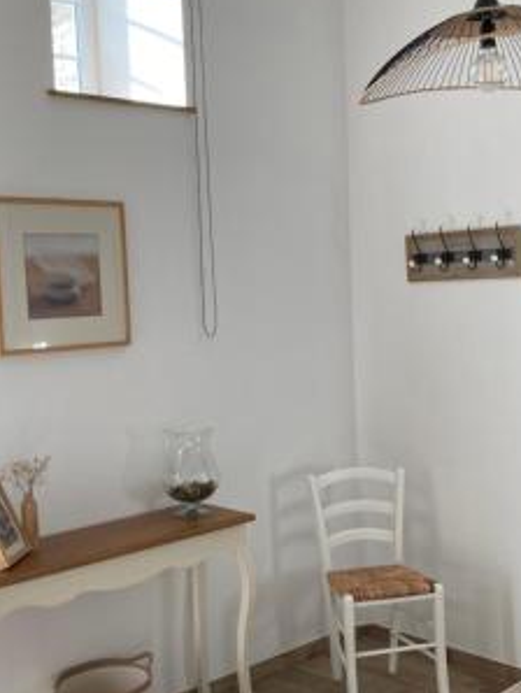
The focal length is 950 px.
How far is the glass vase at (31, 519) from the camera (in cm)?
296.1
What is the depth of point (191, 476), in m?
3.369
